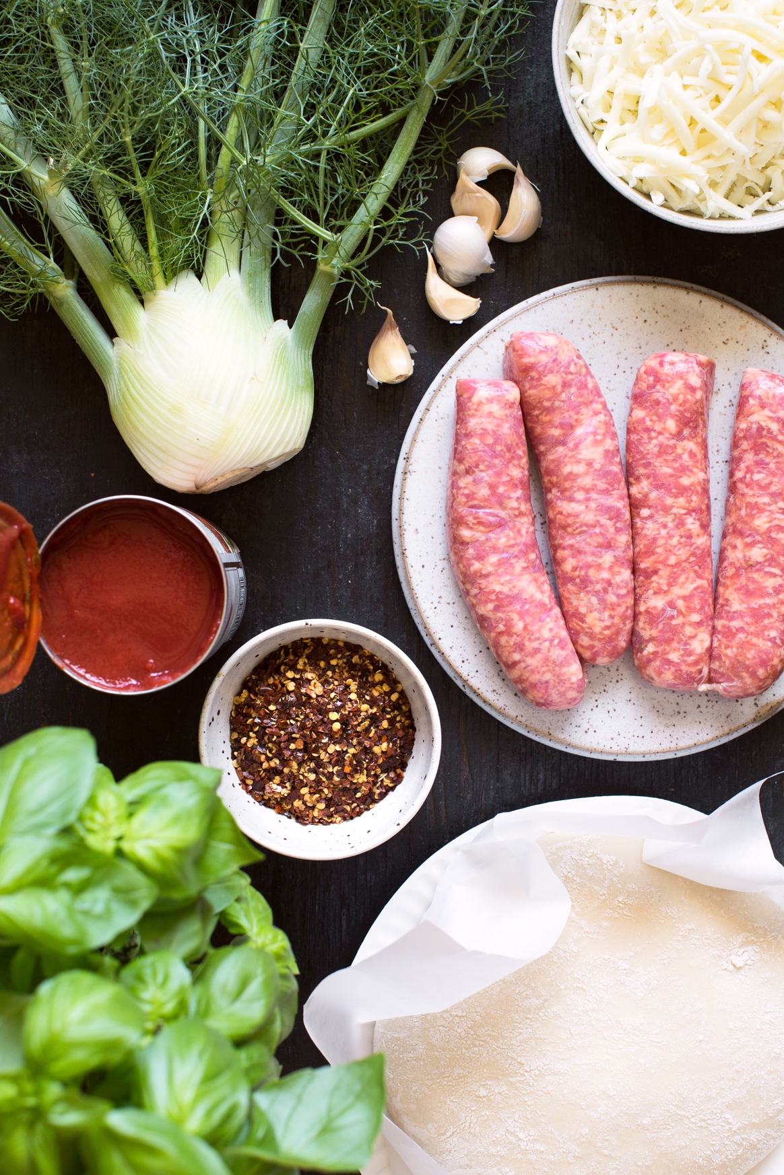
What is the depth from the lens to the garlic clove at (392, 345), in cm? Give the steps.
Edges: (390, 309), (390, 383)
Actual span across the line of sight ~ 3.2 cm
Span in the image = 383 - 309 = 74 px
Focal length ~ 1680 px
Depth = focal length * actual span / span in the image = 1680 * 3.2 / 74 = 72.6 cm
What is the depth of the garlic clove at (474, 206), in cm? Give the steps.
Edges: (461, 171), (488, 243)
Actual span across the line of sight ~ 3.3 cm
Span in the image = sqrt((488 - 461)**2 + (243 - 171)**2) = 77 px
Depth = focal length * actual span / span in the image = 1680 * 3.3 / 77 = 72.0 cm
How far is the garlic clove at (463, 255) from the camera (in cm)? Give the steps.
Edges: (448, 218), (472, 281)
Actual span across the line of sight ~ 2.9 cm
Span in the image = sqrt((472 - 448)**2 + (281 - 218)**2) = 67 px
Depth = focal length * actual span / span in the image = 1680 * 2.9 / 67 = 72.7 cm
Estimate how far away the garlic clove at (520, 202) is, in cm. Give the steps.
Edges: (519, 164), (495, 236)
Actual span across the line of sight ~ 3.2 cm
Span in the image = sqrt((519 - 495)**2 + (236 - 164)**2) = 76 px
Depth = focal length * actual span / span in the image = 1680 * 3.2 / 76 = 70.7 cm
